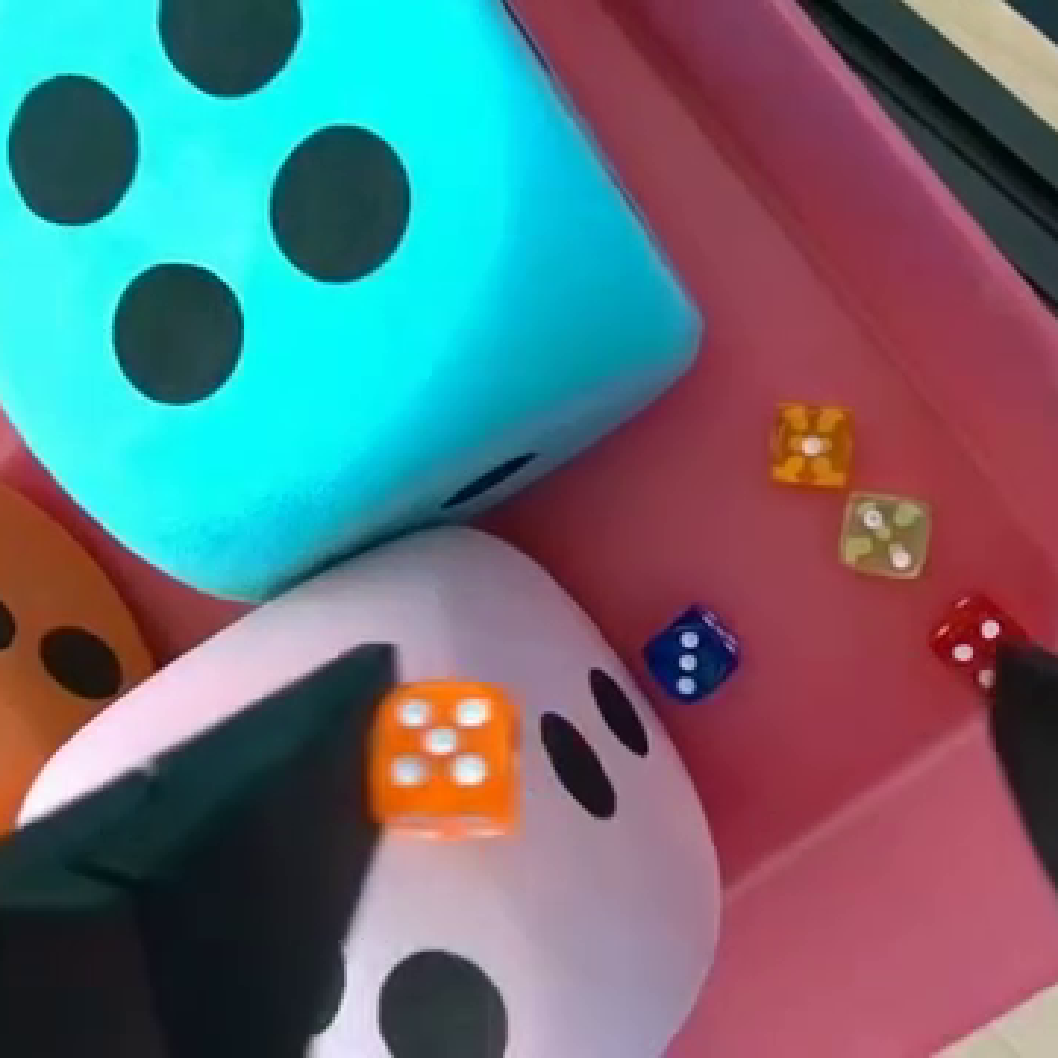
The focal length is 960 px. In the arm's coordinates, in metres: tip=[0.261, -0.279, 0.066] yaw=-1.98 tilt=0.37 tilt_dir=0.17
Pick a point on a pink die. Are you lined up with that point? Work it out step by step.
Pink die: pixel (533, 880)
Where the gripper would land: (753, 602)
Gap right in the picture ≈ -0.023 m
Gap up in the picture ≈ -0.027 m
Picture right, in the arm's axes = (cos(yaw), sin(yaw)) = (cos(-1.98), sin(-1.98)) = (-0.398, -0.917)
Picture up, in the arm's axes = (-sin(yaw), cos(yaw)) = (0.917, -0.398)
Move = gap right · picture right + gap up · picture up = -0.023 · (-0.398, -0.917) + (-0.027) · (0.917, -0.398) = (-0.016, 0.032) m
New position = tip + move = (0.261, -0.279) + (-0.016, 0.032) = (0.245, -0.247) m
Length of the move = √((-0.016)² + 0.032²) = 0.036 m
Lined up (within 0.02 m)? 0.036 ≥ 0.02, so no
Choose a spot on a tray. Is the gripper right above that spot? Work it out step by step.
Tray: pixel (974, 383)
Where the gripper would land: (753, 602)
Gap right in the picture ≈ 0.038 m
Gap up in the picture ≈ 0.039 m
Picture right, in the arm's axes = (cos(yaw), sin(yaw)) = (cos(-1.98), sin(-1.98)) = (-0.398, -0.917)
Picture up, in the arm's axes = (-sin(yaw), cos(yaw)) = (0.917, -0.398)
Move = gap right · picture right + gap up · picture up = 0.038 · (-0.398, -0.917) + 0.039 · (0.917, -0.398) = (0.021, -0.050) m
New position = tip + move = (0.261, -0.279) + (0.021, -0.050) = (0.282, -0.329) m
Length of the move = √(0.021² + (-0.050)²) = 0.054 m
Lined up (within 0.02 m)? 0.054 ≥ 0.02, so no
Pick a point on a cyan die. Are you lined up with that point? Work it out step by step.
Cyan die: pixel (268, 265)
Where the gripper would land: (753, 602)
Gap right in the picture ≈ -0.050 m
Gap up in the picture ≈ 0.048 m
Picture right, in the arm's axes = (cos(yaw), sin(yaw)) = (cos(-1.98), sin(-1.98)) = (-0.398, -0.917)
Picture up, in the arm's axes = (-sin(yaw), cos(yaw)) = (0.917, -0.398)
Move = gap right · picture right + gap up · picture up = -0.050 · (-0.398, -0.917) + 0.048 · (0.917, -0.398) = (0.064, 0.027) m
New position = tip + move = (0.261, -0.279) + (0.064, 0.027) = (0.325, -0.252) m
Length of the move = √(0.064² + 0.027²) = 0.069 m
Lined up (within 0.02 m)? 0.069 ≥ 0.02, so no
